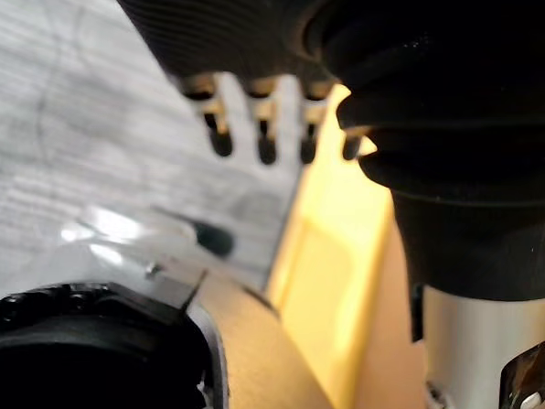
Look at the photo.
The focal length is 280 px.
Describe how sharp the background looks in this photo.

Blurry and out of focus.

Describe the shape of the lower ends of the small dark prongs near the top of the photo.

Their lower ends are rounded.

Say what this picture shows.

A close-up view of black and silver mechanical parts above a grey, streaked surface, with a bright yellow object behind them.

Which object has the greater depth, the spot at (477,303) or the spot at (352,321)?

spot at (352,321)

Depth reading at the spot at (191,221)? In centimetres, please. Just the number.

57

